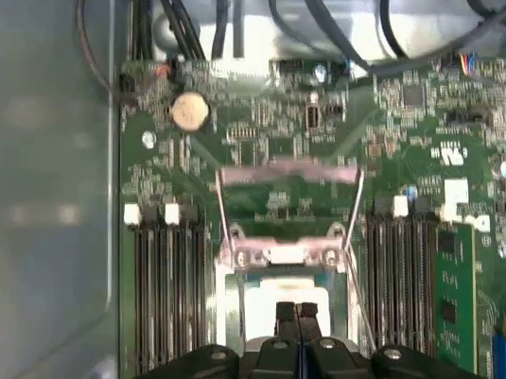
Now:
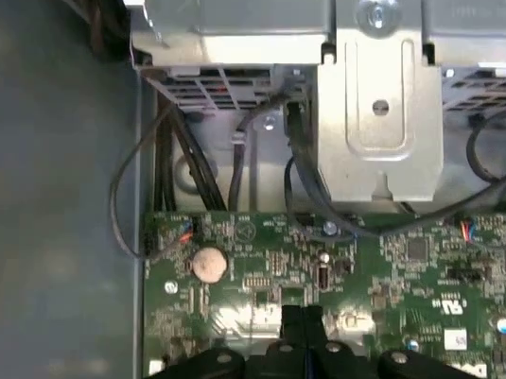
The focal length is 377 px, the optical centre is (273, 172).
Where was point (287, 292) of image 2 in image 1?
[274, 142]
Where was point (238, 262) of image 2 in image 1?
[222, 112]
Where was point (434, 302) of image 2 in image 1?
[433, 152]
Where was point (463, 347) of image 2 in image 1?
[465, 199]
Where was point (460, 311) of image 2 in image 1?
[460, 161]
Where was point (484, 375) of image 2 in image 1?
[487, 229]
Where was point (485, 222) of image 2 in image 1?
[485, 67]
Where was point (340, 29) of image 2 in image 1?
out of view
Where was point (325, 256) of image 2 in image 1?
[315, 96]
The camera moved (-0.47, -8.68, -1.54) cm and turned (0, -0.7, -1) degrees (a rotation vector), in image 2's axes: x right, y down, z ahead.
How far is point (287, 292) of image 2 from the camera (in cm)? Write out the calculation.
In image 1: (274, 142)
Lens distortion: small
With the camera's turn undone = (274, 142) rotated by (0, 0.7, 1) degrees = (279, 142)
Parallax in y = 142 - 292 = -150 px
Pixels from centre = 142 - 172 = -30 px
Depth = (focal length · move down - pixels from centre · move ahead) / parallax = (377 · (-8.68) - (-30) · (-1.54)) / (-150) = (-3272.36 - 46.2) / (-150) = -3318.56 / (-150) = 22.1 cm
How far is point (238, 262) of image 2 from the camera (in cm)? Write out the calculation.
In image 1: (222, 112)
Lens distortion: small
With the camera's turn undone = (222, 112) rotated by (0, 0.7, 1) degrees = (228, 111)
Parallax in y = 111 - 262 = -151 px
Pixels from centre = 111 - 172 = -61 px
Depth = (focal length · move down - pixels from centre · move ahead) / parallax = (377 · (-8.68) - (-61) · (-1.54)) / (-151) = (-3272.36 - 93.94) / (-151) = -3366.3 / (-151) = 22.3 cm
